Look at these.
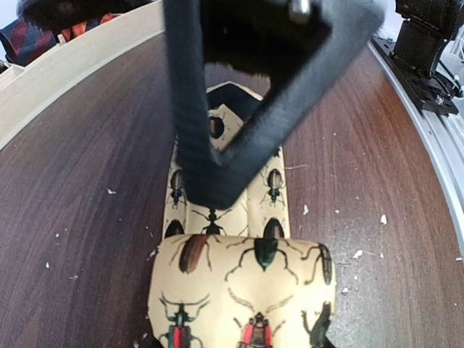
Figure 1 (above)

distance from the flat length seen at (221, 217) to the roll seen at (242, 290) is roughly 7 cm
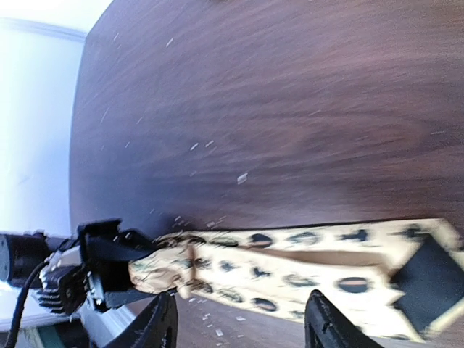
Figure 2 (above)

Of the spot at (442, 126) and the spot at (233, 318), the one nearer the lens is the spot at (442, 126).
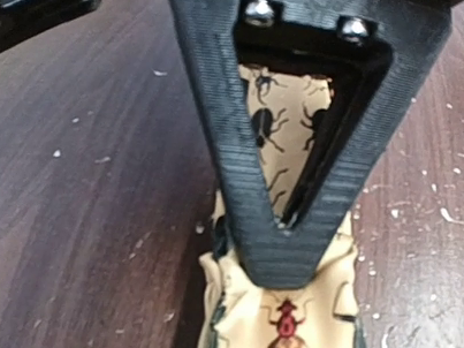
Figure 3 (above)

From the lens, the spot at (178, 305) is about 11 cm away.
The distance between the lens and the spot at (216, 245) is 10 cm.
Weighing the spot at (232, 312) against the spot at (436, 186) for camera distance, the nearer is the spot at (232, 312).
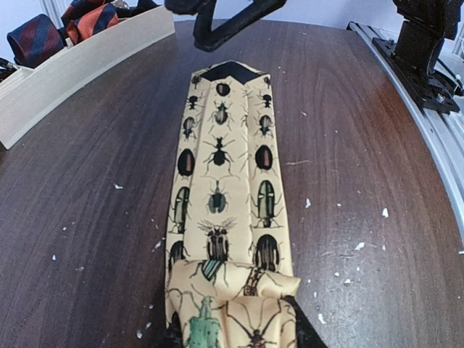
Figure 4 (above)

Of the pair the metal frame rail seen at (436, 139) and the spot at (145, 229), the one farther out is the metal frame rail seen at (436, 139).
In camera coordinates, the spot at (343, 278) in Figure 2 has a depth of 13 cm.
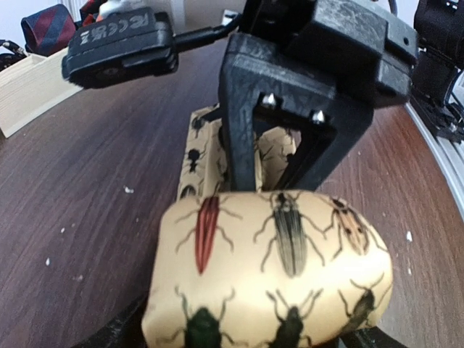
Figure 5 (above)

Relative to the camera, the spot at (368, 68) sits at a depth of 7 cm.
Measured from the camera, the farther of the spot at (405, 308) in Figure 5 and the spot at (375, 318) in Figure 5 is the spot at (405, 308) in Figure 5.
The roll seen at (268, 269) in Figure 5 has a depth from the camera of 5 cm.
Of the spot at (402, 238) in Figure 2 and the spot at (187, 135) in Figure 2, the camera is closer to the spot at (402, 238) in Figure 2.
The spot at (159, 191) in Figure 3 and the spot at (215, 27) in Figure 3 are 8 cm apart.
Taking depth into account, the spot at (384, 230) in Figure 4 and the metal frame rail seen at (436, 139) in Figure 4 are 13 cm apart.
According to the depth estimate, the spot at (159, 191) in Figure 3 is 14 cm from the camera.
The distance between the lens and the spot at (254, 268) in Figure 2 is 18 cm.
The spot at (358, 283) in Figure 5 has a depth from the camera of 5 cm.
